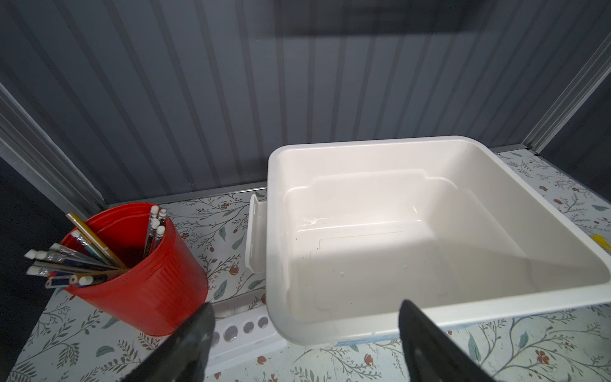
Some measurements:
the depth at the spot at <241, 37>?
343 mm
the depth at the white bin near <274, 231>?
215 mm
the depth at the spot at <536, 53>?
476 mm
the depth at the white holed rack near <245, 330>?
273 mm
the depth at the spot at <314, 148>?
318 mm
